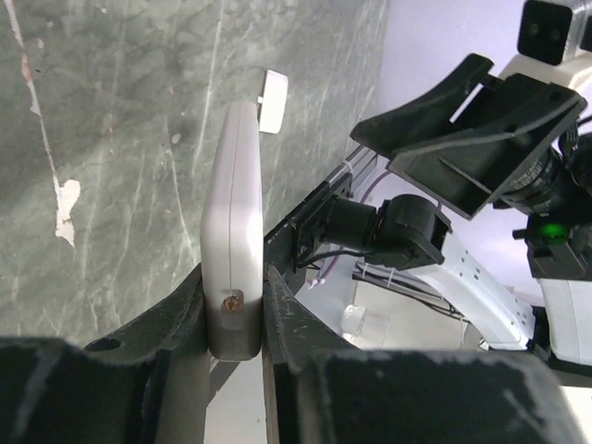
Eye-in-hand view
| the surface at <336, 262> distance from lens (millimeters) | 676 |
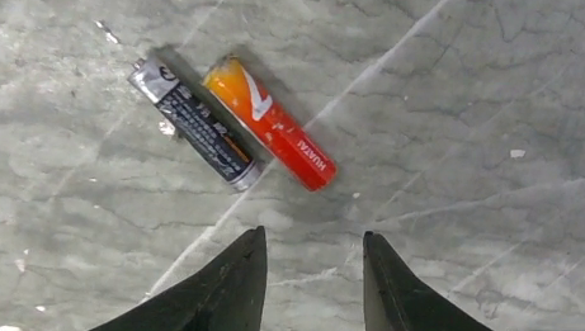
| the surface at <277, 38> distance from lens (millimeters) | 143 |
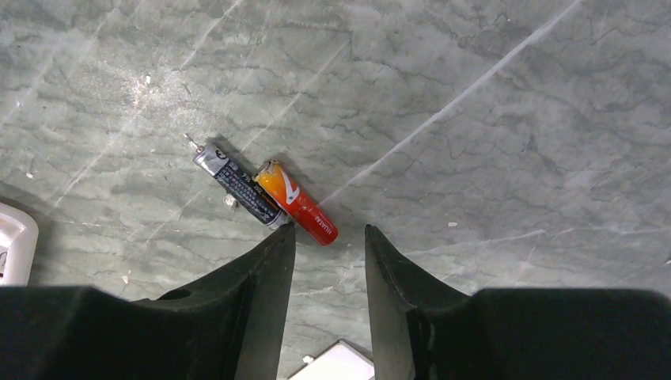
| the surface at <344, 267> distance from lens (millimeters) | 165 |
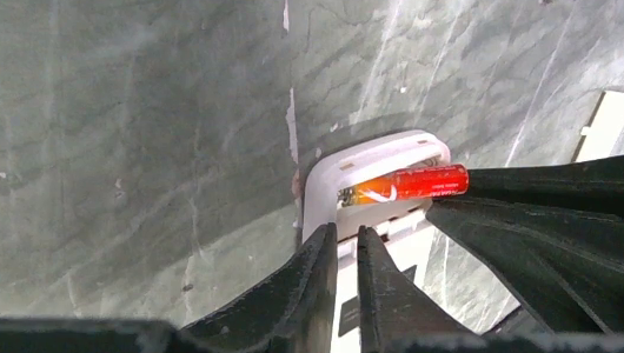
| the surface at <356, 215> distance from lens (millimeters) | 165 |
